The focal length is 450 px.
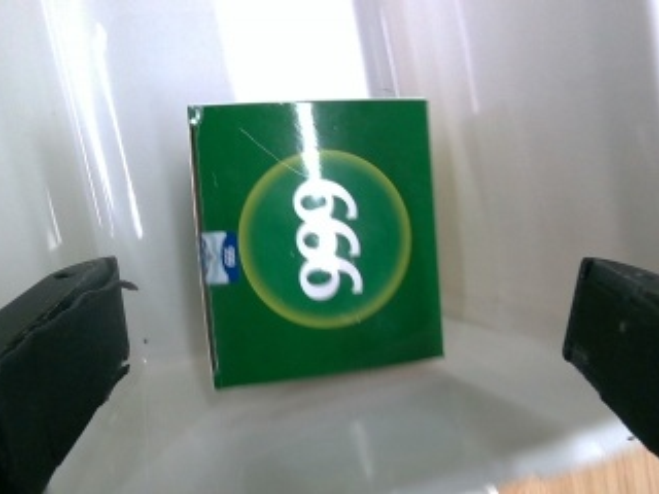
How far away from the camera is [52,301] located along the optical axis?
6.8 centimetres

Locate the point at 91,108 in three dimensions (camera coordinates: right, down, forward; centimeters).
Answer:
(-10.6, -6.2, 19.4)

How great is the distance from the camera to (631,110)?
0.257 meters

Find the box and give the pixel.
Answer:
[320, 241]

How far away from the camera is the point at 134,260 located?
200mm

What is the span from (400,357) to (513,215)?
0.428 feet

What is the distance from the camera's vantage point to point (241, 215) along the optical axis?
5.38 inches

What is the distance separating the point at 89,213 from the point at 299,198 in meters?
0.113

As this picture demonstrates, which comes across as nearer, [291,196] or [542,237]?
[291,196]

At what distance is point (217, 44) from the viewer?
0.204m

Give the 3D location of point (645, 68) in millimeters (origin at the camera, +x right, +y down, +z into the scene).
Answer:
(177, -100, 258)

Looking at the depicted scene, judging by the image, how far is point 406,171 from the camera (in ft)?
0.487

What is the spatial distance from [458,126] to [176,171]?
0.143 metres

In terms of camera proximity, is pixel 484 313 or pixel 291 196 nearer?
pixel 291 196

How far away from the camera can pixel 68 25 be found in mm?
191

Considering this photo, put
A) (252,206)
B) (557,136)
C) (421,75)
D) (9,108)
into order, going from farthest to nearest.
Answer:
(557,136) > (421,75) > (9,108) > (252,206)

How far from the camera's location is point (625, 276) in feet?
0.258

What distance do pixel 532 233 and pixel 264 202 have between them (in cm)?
16.8
